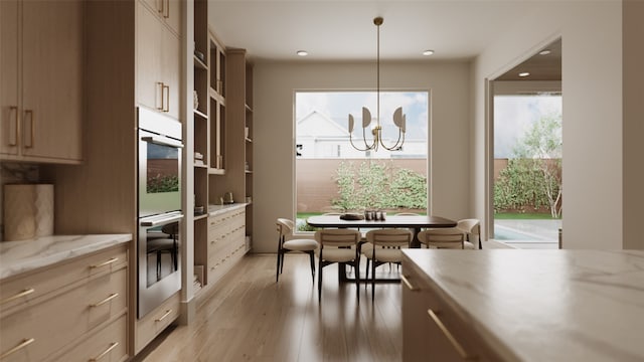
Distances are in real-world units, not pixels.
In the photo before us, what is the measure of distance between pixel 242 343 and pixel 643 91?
11.9ft

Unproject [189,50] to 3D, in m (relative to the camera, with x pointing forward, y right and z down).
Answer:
(3.37, -1.14, -1.13)

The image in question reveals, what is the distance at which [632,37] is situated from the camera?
3.07 meters

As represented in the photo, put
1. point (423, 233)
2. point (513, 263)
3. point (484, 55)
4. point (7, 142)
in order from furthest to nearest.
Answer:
point (484, 55)
point (423, 233)
point (7, 142)
point (513, 263)

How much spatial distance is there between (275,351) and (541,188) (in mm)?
4576

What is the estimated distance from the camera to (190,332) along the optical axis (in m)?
3.08

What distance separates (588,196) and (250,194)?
468 centimetres

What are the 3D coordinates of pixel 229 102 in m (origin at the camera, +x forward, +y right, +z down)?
(5.80, -1.37, -1.17)

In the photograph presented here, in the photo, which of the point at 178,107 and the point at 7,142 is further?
the point at 178,107

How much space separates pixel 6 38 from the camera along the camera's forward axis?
1.78 m

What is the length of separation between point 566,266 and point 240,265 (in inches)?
189

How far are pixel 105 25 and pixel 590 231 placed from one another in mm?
4199

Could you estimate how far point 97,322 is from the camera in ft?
6.78

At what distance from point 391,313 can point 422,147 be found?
3.78 meters

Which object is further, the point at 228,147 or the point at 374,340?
the point at 228,147

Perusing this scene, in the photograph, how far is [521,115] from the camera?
5676mm

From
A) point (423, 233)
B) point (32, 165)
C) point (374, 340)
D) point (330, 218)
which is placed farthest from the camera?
point (330, 218)

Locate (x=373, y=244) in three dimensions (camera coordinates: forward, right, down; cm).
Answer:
(400, 53, 65)

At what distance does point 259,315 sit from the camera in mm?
3496

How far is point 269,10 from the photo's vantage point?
4.54 m

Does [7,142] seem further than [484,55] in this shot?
No

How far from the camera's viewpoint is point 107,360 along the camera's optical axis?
7.08ft

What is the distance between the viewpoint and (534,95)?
5715 mm
